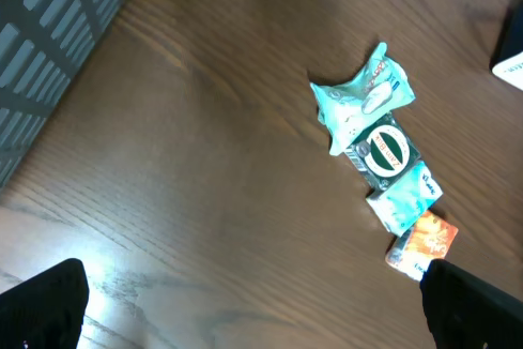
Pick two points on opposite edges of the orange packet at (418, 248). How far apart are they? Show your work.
Real size ≈ 7.6 cm
Edges: (398, 269), (447, 222)
Size in the image = √((447 - 398)² + (269 - 222)²) = 68 px
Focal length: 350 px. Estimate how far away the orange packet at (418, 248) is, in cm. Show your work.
Distance from the camera = focal length × real size / size in the image = 350 × 7.6 / 68 = 39.1 cm
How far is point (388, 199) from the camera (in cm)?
37.7
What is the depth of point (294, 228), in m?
0.38
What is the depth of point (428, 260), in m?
0.38
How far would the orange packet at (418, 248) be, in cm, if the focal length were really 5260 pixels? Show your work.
Distance from the camera = focal length × real size / size in the image = 5260 × 7.6 / 68 = 587.9 cm
